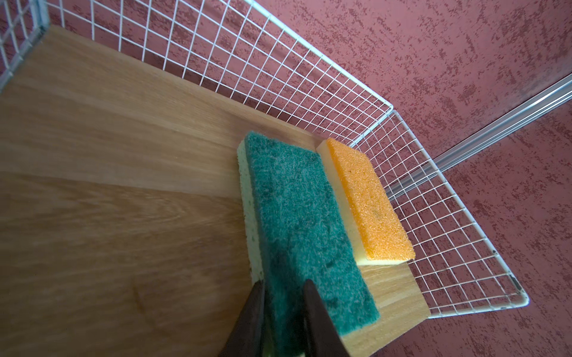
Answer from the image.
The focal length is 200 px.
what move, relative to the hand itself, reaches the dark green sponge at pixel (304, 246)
right 12 mm, then up 8 mm, then forward 20 mm
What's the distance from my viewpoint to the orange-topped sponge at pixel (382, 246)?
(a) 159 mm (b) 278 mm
(a) 159 mm
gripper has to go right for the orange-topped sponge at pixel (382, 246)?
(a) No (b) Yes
(b) Yes
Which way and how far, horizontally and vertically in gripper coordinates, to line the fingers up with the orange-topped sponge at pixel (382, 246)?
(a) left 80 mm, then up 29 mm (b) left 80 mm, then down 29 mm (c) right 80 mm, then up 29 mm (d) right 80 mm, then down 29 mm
(d) right 80 mm, then down 29 mm
